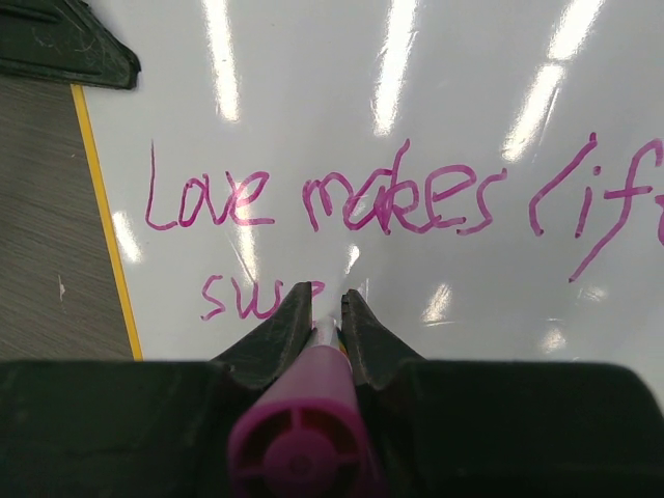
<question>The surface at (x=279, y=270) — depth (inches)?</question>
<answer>7.9 in</answer>
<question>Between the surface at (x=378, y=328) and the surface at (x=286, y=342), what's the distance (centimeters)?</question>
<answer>2.5 cm</answer>
